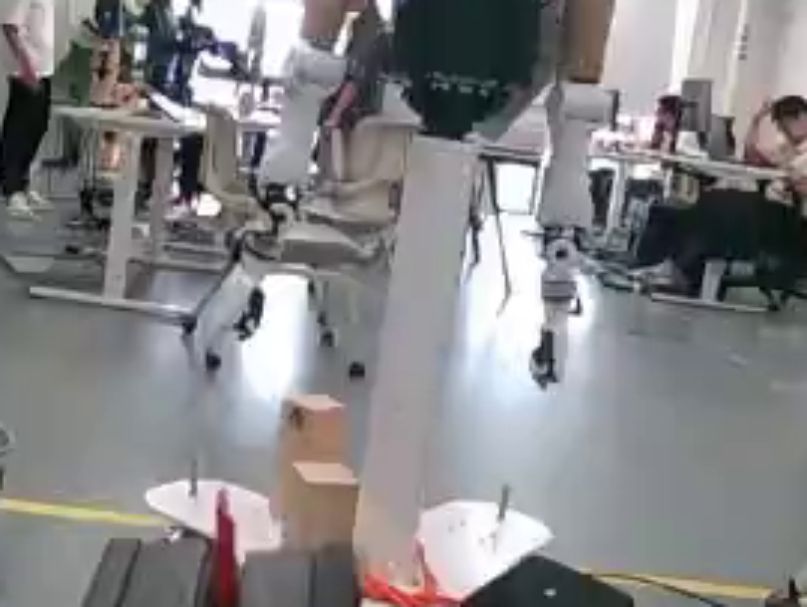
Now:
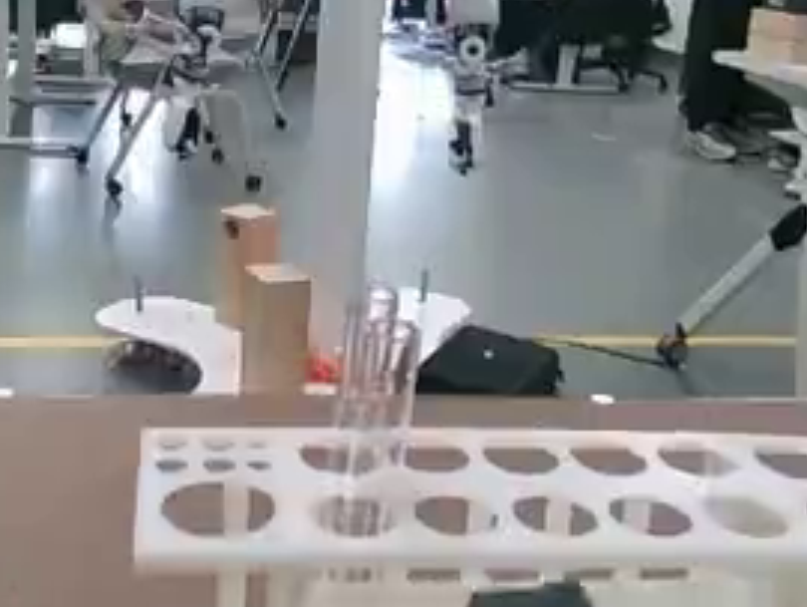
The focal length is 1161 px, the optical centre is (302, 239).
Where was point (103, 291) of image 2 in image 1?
[172, 467]
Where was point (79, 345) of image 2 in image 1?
[131, 522]
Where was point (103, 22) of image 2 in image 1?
[221, 194]
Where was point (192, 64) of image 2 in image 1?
[263, 241]
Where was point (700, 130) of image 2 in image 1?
out of view
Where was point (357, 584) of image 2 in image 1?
out of view
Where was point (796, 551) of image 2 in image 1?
out of view
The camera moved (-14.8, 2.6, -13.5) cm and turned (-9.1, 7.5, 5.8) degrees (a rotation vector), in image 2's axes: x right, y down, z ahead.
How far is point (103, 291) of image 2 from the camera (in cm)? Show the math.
Same point in image 1: (172, 467)
Lens distortion: small
Without the rotation = (172, 467) rotated by (9.1, -7.5, -5.8) degrees = (34, 302)
Parallax in x = 34 - 103 = -69 px
Pixels from centre = 34 - 302 = -268 px
Depth = (focal length * move right - pixels from centre * move ahead) / parallax = (1161 * (-14.8) - (-268) * (-13.5)) / (-69) = (-17182.8 - 3618) / (-69) = -20800.8 / (-69) = 301.5 cm
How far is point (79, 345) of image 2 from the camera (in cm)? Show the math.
Same point in image 1: (131, 522)
Lens distortion: small
Without the rotation = (131, 522) rotated by (9.1, -7.5, -5.8) degrees = (-1, 361)
Parallax in x = -1 - 79 = -80 px
Pixels from centre = -1 - 302 = -303 px
Depth = (focal length * move right - pixels from centre * move ahead) / parallax = (1161 * (-14.8) - (-303) * (-13.5)) / (-80) = (-17182.8 - 4090.5) / (-80) = -21273.3 / (-80) = 265.9 cm
